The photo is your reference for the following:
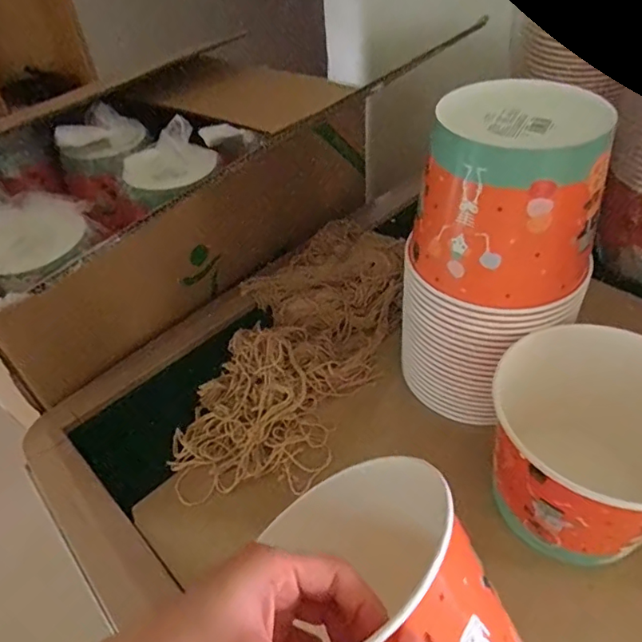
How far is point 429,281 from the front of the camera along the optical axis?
0.45 meters

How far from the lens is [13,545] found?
1129 millimetres

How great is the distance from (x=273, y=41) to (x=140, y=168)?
1.398 feet

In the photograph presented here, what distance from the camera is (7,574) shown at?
43.22 inches

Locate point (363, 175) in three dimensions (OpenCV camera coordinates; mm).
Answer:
(76, -259, 921)

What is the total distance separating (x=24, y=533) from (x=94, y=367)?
743 millimetres

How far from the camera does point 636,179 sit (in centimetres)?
59.0

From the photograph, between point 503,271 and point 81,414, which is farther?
point 81,414

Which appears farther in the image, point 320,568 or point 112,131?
point 112,131

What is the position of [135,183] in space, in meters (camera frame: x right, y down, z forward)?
(-0.248, -0.184, 0.694)

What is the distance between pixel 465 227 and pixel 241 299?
371 mm

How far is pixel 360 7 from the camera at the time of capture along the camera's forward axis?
117.5cm

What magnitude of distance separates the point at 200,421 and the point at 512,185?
0.38m

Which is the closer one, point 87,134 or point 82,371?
point 82,371

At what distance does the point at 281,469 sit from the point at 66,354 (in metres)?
0.30

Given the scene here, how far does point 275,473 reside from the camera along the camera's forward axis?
50.4cm

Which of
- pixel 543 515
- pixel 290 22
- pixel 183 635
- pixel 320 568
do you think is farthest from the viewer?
pixel 290 22

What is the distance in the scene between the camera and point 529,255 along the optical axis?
0.40m

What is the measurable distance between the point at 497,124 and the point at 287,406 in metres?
0.33

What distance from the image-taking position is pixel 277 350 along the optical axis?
566mm

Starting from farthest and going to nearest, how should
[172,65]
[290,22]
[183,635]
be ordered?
[290,22] → [172,65] → [183,635]

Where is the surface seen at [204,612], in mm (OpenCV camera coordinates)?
(-51, 126, 225)

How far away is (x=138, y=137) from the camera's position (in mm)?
789
